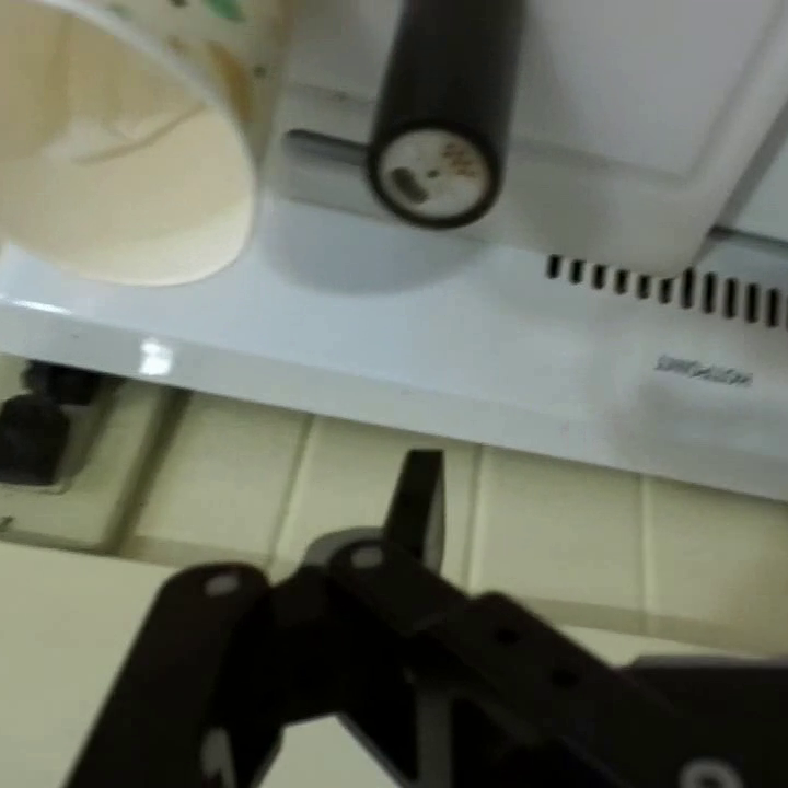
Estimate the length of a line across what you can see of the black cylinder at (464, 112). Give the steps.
Real span ≈ 3.6 cm
Edges: (379, 101), (511, 118)
Span in the image = √((511 - 379)² + (118 - 101)²) = 133 px
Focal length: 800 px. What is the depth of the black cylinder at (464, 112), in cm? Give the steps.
Depth = focal length · real span / span in the image = 800 · 3.6 / 133 = 21.7 cm
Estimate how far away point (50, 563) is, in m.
0.304
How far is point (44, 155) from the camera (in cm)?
23.7
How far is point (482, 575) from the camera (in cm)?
35.2
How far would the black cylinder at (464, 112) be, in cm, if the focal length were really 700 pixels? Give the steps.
Depth = focal length · real span / span in the image = 700 · 3.6 / 133 = 18.9 cm
